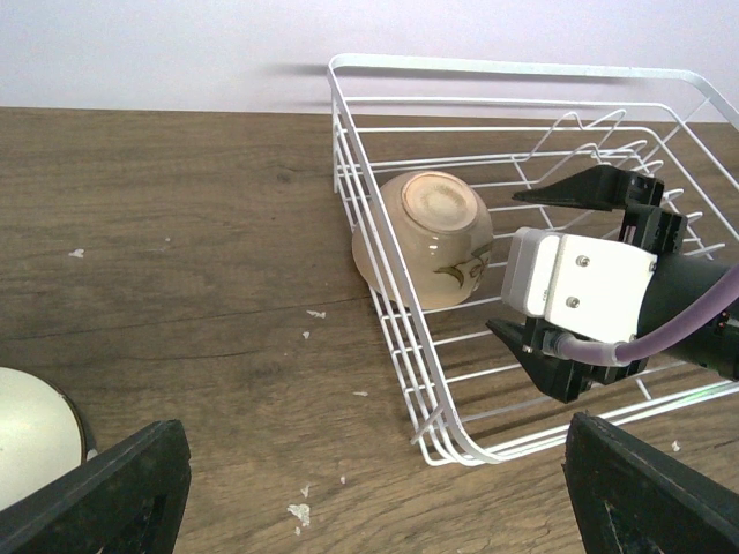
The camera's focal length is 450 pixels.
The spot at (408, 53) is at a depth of 443 millimetres.
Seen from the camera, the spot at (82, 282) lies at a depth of 325 millimetres.
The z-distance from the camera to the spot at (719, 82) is 588 millimetres.
